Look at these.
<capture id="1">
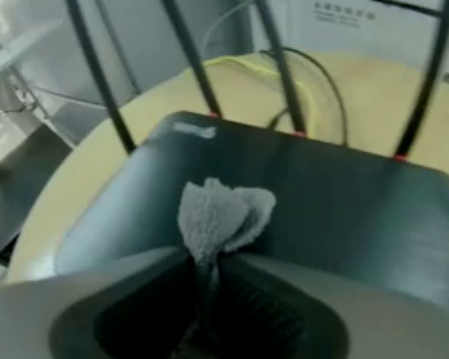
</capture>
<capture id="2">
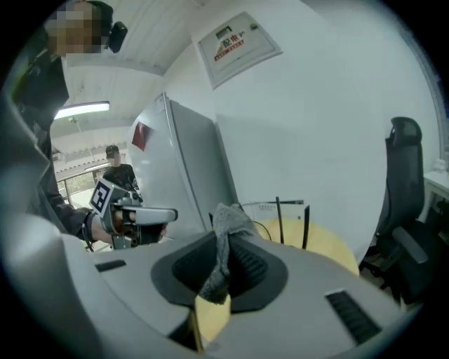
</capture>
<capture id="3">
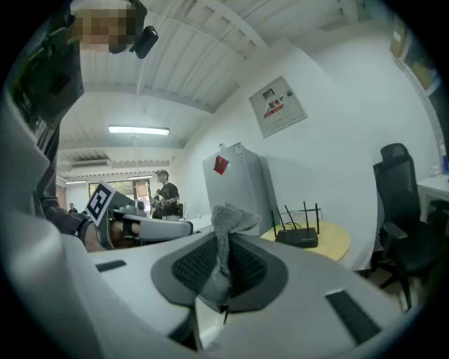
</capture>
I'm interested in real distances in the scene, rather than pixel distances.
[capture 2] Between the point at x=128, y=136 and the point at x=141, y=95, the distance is 198.5 cm.
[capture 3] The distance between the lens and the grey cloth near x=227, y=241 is 9.8 cm.
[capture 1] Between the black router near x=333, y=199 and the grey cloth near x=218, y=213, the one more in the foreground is the grey cloth.
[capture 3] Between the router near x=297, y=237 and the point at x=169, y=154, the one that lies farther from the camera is the point at x=169, y=154.
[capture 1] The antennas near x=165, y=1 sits 13.6 cm from the camera.
